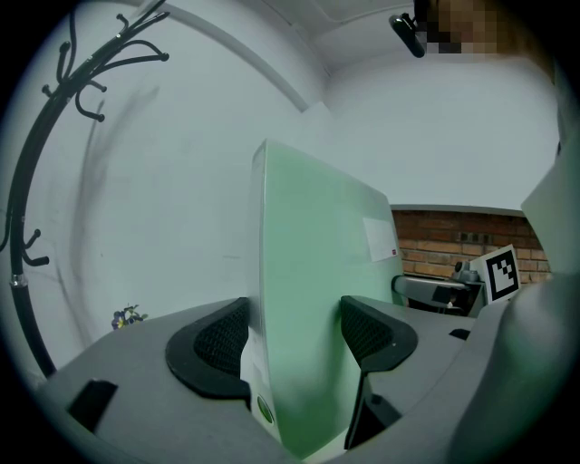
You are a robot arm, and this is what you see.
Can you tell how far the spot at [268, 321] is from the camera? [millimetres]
Around 70 millimetres.
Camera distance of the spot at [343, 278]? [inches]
Approximately 4.1 inches.
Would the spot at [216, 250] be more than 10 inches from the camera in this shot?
yes
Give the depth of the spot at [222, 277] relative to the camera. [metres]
Roughly 0.510 metres.
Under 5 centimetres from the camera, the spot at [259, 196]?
no
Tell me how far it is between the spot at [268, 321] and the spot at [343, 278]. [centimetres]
The distance is about 6.5 centimetres.
